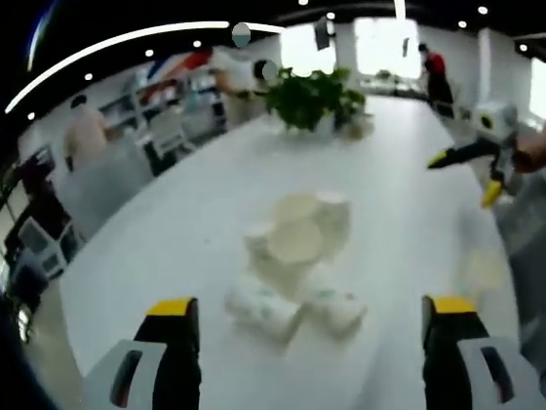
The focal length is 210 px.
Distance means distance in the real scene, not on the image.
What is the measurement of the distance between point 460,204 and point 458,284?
0.232 metres

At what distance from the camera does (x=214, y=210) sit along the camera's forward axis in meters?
0.521

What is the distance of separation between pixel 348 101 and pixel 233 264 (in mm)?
663

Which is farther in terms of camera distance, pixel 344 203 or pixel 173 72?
pixel 173 72

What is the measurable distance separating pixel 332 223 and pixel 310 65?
5520 millimetres

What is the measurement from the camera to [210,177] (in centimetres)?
70.1

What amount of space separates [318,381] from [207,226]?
391 mm

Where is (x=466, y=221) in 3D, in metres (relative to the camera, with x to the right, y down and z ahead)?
(0.402, 0.031, 0.293)

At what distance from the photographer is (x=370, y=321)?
8.75 inches

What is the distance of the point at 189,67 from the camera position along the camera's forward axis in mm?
4229

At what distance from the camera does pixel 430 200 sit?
1.221 ft

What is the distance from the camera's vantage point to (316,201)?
1.055ft

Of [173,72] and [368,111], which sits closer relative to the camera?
[368,111]

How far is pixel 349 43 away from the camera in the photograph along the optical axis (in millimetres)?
3577

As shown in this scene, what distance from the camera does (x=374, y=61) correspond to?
352.4cm

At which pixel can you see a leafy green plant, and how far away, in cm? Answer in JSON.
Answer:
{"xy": [313, 98], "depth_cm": 60.1}

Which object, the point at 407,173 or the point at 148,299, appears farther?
the point at 407,173

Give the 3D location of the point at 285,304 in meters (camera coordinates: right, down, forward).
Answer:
(0.012, 0.117, 0.227)
